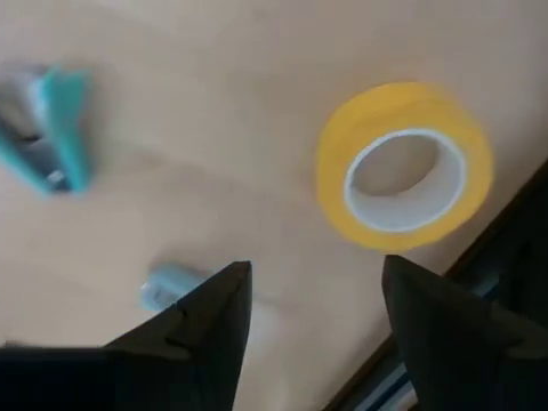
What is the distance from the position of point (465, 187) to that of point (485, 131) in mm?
31

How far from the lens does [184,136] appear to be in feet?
0.52

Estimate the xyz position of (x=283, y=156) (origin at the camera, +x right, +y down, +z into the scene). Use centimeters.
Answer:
(0.4, -2.1, 15.9)

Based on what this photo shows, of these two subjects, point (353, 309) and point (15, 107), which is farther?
point (353, 309)

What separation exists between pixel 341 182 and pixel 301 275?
78 mm

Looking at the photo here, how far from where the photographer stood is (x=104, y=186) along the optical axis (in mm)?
175

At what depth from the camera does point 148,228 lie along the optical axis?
18.7 centimetres

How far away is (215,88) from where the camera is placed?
14.5cm

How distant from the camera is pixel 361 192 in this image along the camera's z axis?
0.537ft

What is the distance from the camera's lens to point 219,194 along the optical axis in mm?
172

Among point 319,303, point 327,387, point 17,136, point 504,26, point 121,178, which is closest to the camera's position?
point 504,26

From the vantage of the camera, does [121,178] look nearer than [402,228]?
No

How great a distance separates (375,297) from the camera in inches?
7.93

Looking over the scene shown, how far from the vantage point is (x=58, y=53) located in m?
0.14

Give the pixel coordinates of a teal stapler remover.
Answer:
[38,129]

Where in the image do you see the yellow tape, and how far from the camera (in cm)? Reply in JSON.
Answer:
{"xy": [405, 166], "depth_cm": 15.7}

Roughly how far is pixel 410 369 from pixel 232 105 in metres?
0.11

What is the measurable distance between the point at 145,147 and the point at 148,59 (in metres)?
0.04

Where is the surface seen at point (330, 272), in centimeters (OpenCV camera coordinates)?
(3.0, 3.5, 19.3)
